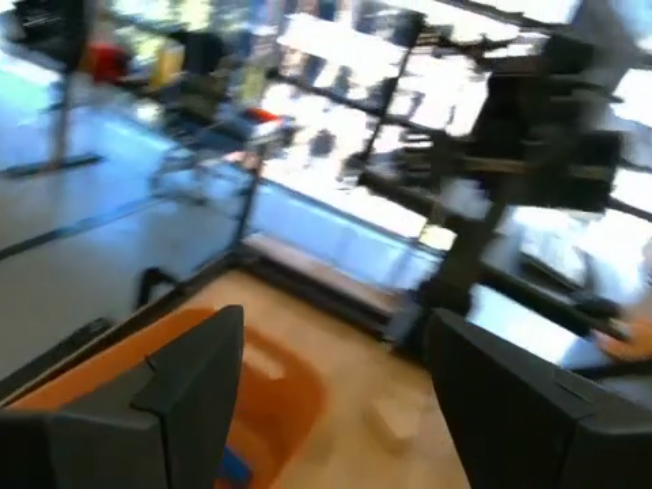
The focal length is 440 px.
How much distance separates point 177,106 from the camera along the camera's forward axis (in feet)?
6.80

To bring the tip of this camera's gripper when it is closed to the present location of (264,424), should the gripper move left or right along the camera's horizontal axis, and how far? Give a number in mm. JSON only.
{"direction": "left", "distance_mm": 74}

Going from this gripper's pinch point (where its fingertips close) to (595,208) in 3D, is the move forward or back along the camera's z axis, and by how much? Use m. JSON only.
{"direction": "forward", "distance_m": 0.315}

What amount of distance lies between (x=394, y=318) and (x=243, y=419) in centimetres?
37.6

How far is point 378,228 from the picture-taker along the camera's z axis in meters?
3.54

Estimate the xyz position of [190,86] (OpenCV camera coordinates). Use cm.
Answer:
(-65.3, -76.1, 207.1)

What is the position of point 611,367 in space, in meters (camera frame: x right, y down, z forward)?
(0.424, 0.184, 0.680)

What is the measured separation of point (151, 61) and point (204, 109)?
594 mm

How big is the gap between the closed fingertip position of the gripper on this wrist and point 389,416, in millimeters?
521

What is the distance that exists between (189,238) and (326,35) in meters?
1.86

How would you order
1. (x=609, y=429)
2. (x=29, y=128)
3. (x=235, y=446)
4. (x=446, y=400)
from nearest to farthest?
1. (x=609, y=429)
2. (x=446, y=400)
3. (x=235, y=446)
4. (x=29, y=128)

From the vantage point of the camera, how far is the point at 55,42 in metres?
2.08

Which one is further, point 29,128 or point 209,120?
point 29,128

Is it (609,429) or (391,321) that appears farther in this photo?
(391,321)

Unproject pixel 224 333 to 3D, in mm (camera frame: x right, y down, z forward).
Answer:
(-20, 18, 85)

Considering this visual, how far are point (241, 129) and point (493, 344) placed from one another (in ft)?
6.88

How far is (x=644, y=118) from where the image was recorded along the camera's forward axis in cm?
316.0

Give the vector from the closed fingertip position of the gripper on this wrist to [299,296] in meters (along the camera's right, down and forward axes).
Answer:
(-0.052, 0.076, 0.696)

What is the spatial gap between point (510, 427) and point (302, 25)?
3674 millimetres

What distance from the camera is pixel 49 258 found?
200.6cm

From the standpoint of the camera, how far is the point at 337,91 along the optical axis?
3410 mm

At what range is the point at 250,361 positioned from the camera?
49.7cm

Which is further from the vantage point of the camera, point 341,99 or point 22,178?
point 341,99

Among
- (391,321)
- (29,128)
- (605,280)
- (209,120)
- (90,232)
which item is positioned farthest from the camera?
(29,128)

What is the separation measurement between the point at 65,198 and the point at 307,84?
6.381 ft

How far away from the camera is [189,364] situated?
0.233 ft

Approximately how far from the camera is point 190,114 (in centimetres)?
206.9
